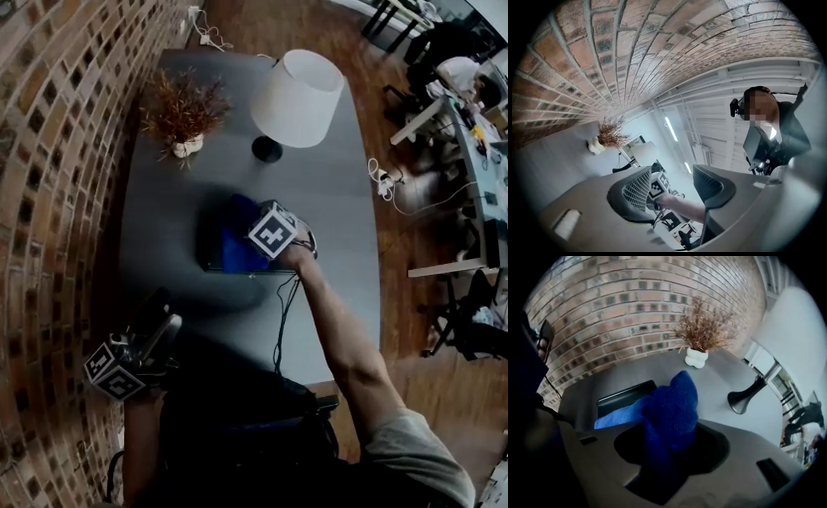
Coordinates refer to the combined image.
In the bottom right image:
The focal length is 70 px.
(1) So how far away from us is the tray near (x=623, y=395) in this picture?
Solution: Approx. 14.5cm.
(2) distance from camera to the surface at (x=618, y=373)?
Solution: Approx. 28.5cm.
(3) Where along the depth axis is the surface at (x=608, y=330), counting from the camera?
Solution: Approx. 27.7cm.
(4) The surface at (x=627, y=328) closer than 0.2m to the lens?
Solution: No.
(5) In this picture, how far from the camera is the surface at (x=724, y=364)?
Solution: Approx. 38.3cm.
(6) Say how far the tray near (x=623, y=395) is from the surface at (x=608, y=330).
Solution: Approx. 38.8cm.
